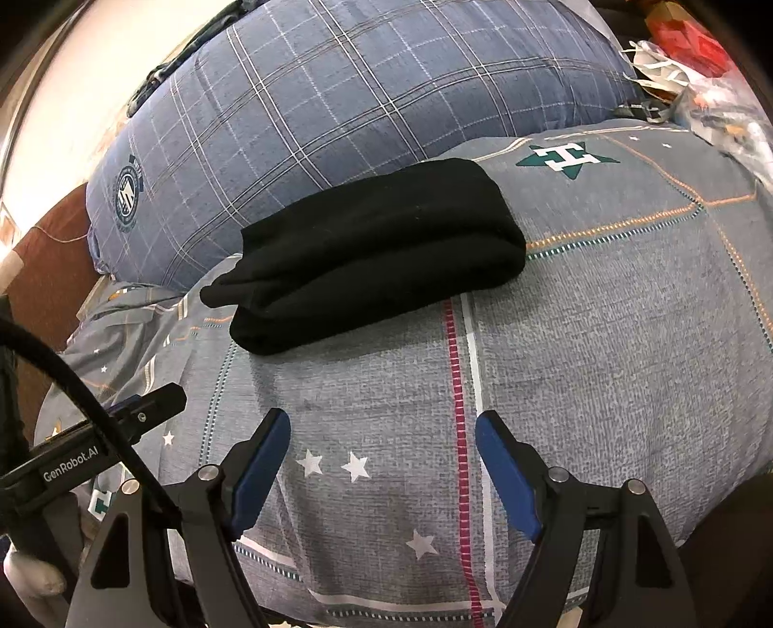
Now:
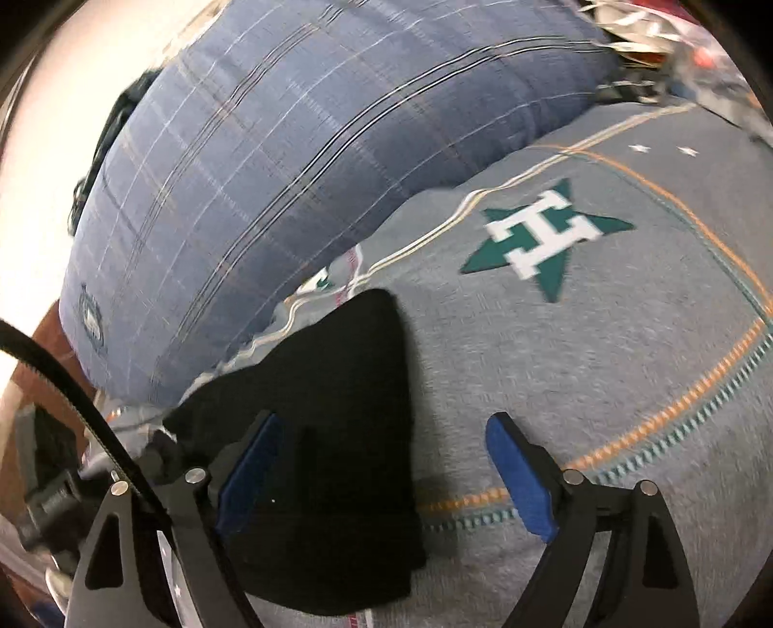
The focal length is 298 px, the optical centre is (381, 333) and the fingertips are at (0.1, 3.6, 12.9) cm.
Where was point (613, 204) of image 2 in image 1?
[610, 153]
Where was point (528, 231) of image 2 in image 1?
[558, 154]
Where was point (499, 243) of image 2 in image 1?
[540, 156]
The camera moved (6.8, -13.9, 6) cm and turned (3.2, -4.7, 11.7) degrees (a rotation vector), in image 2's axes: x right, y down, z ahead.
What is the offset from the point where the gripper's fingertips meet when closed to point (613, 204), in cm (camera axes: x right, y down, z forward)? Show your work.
Same point in image 1: (610, 153)
Lens distortion: too large to triangulate
Estimated depth ≈ 12.4 cm
Right of the camera ≈ 13.7 cm
Down from the camera ≈ -7.6 cm
From the fingertips = (right, down, depth) − fingertips = (13.7, -7.6, 12.4) − (0.1, 3.6, 12.9) = (13.6, -11.2, -0.5) cm
Between the fingers? no
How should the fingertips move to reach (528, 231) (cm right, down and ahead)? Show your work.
Same point in image 1: (558, 154)
Lens distortion: too large to triangulate
Estimated depth ≈ 15.5 cm
Right of the camera ≈ 8.8 cm
Down from the camera ≈ -6.1 cm
From the fingertips = (right, down, depth) − fingertips = (8.8, -6.1, 15.5) − (0.1, 3.6, 12.9) = (8.7, -9.7, 2.6) cm
Between the fingers? no
